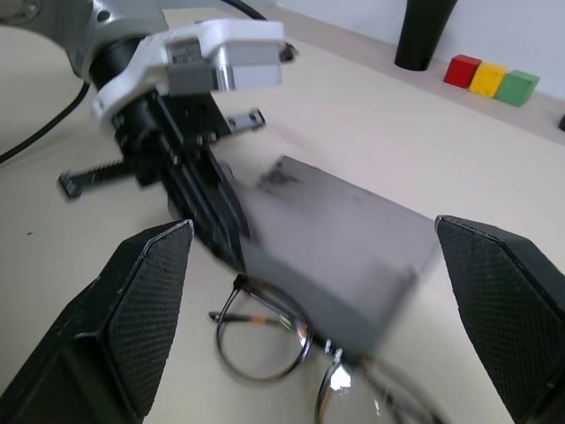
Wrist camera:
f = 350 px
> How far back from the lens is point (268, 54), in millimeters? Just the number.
147
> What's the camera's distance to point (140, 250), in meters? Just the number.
0.074
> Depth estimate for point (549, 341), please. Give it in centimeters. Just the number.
6.0
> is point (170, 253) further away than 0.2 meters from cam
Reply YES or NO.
NO
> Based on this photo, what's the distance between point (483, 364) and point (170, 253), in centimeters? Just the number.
7.8
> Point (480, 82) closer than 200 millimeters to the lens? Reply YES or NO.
NO
